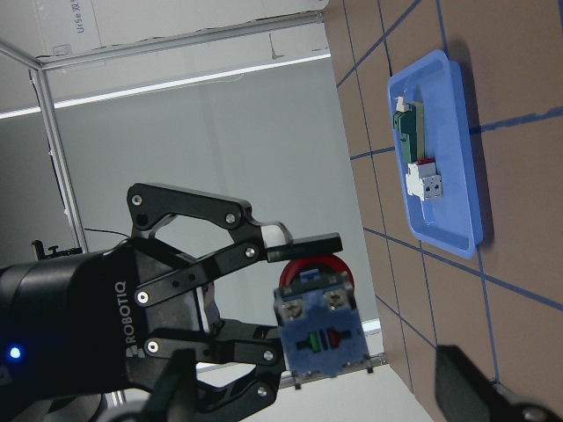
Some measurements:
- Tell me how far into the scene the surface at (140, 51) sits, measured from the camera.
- 1.275 meters.
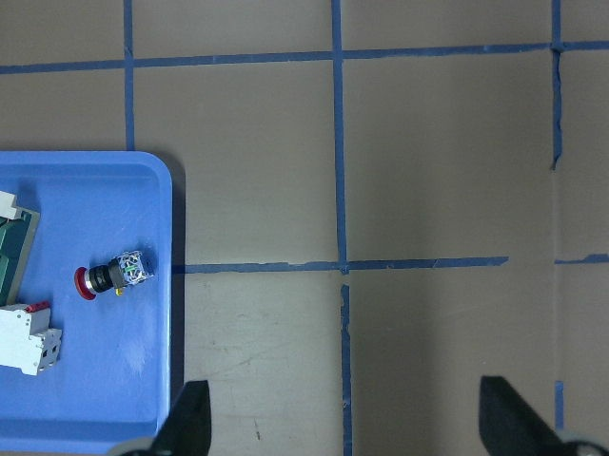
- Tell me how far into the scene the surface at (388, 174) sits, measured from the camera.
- 0.504 meters.
